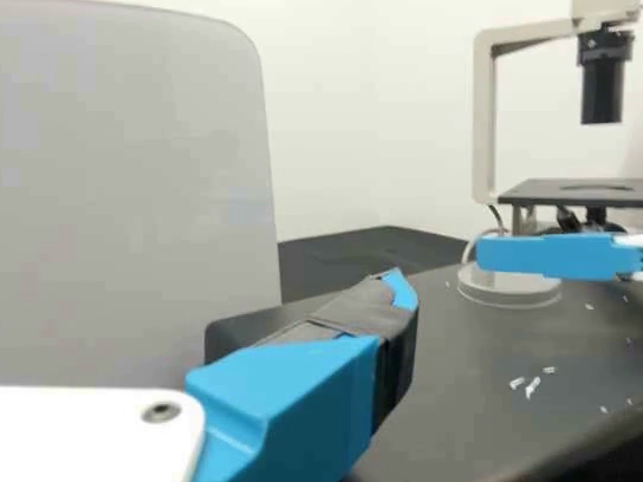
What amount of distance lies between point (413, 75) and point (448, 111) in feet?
0.46

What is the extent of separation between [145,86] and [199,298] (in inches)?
6.73

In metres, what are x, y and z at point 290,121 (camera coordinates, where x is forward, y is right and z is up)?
(1.263, -0.075, 0.290)

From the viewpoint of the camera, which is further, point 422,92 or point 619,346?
point 422,92

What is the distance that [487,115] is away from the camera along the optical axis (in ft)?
2.23

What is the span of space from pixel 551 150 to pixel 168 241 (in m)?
0.86

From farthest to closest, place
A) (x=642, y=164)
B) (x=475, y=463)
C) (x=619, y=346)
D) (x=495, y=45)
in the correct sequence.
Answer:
(x=642, y=164) → (x=495, y=45) → (x=619, y=346) → (x=475, y=463)

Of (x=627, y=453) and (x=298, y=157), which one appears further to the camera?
(x=298, y=157)

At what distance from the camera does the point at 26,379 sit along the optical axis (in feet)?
1.21

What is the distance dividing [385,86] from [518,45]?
28.28 inches

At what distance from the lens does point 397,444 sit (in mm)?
258

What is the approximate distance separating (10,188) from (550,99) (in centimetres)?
96.1

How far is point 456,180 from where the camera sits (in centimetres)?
121.7

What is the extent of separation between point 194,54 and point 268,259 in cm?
18.3

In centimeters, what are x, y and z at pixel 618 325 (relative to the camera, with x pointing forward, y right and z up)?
(37.9, 20.9, -5.9)

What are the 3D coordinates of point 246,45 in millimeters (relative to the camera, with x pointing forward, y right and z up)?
(441, -63, 165)

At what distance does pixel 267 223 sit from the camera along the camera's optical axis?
474 mm

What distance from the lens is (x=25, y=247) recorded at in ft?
1.17

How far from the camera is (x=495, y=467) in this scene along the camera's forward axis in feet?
0.78

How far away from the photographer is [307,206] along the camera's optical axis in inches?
51.79

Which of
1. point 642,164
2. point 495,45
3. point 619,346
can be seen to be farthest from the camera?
point 642,164

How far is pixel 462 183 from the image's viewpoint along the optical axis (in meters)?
1.21

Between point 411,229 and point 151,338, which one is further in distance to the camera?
point 411,229
